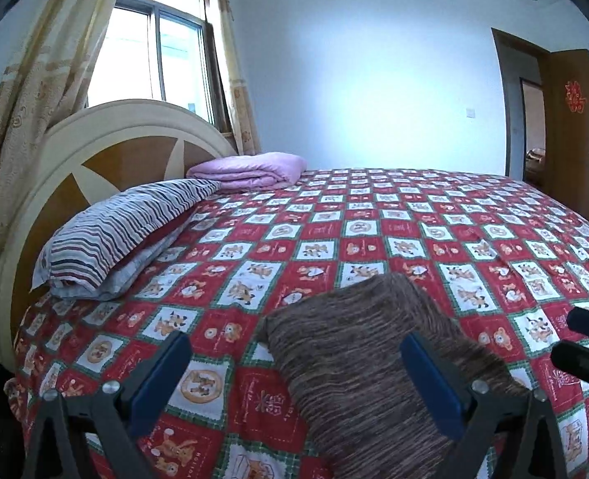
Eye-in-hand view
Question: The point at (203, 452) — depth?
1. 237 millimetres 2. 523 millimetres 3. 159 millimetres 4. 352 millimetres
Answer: 3

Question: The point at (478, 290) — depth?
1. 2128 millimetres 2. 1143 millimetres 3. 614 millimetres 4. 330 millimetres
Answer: 4

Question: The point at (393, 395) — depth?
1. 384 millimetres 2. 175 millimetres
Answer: 2

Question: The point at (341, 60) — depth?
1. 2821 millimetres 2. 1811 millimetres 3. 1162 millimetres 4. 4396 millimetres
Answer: 2

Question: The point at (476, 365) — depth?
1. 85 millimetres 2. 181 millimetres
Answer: 2

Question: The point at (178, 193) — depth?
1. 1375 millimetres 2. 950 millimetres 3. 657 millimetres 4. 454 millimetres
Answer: 3

